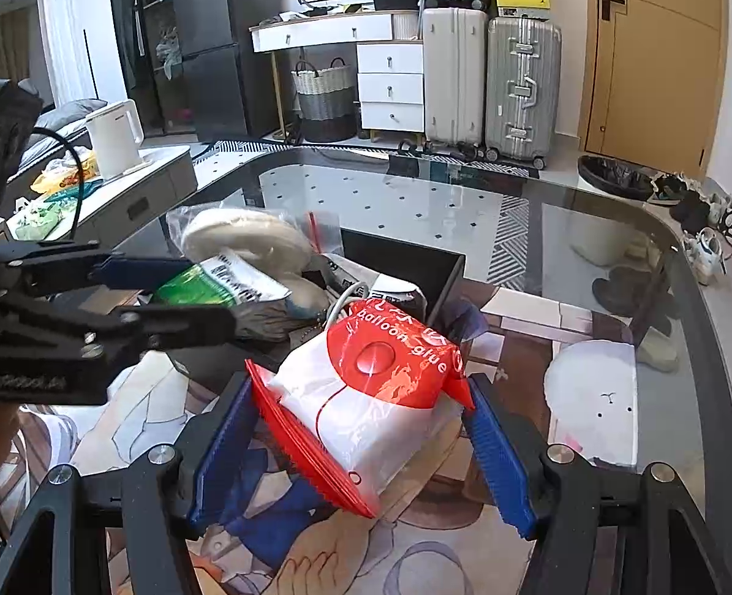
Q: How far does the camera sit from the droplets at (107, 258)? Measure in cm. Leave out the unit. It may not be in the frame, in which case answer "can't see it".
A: can't see it
Q: The spot at (120, 421) or the green pouch at (208, 285): which one is farther away from the camera? It may not be in the frame, in which case answer "can't see it".
A: spot at (120, 421)
Q: Point to a printed mat, then give the depth in cm. It may not be in the frame, in which case answer "can't see it".
A: (343, 567), 15.5 centimeters
